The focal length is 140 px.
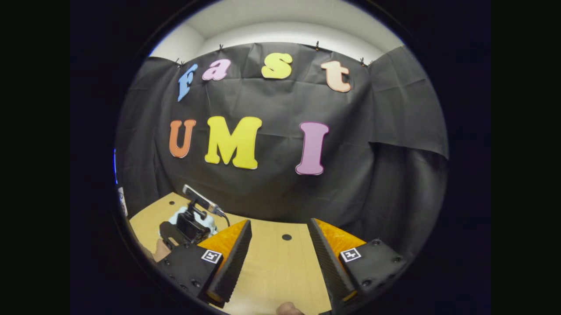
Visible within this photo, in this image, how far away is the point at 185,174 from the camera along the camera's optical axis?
874 millimetres

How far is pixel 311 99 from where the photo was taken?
2.375 feet

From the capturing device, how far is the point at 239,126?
744 mm

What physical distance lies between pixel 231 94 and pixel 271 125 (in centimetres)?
36.6

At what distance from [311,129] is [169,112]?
1202 millimetres

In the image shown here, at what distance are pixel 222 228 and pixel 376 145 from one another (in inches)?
45.24

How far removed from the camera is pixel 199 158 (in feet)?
2.707

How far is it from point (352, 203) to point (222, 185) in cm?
84.9

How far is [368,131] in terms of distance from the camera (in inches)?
30.12

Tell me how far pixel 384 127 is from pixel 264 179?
82.4cm

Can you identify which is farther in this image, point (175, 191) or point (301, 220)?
point (175, 191)

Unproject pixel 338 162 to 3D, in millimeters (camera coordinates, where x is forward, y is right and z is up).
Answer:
(767, 335, -19)

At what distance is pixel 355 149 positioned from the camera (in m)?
0.767

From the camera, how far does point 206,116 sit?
787mm

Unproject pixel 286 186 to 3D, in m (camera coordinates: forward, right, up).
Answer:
(0.755, 0.027, -0.171)

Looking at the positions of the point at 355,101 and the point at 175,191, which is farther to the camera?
the point at 175,191

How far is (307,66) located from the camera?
27.89 inches

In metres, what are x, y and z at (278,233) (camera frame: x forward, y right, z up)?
(0.691, -0.021, -0.488)

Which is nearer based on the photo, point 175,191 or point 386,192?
point 386,192

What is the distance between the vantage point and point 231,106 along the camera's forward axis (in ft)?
2.440

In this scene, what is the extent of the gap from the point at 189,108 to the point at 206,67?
0.439 meters
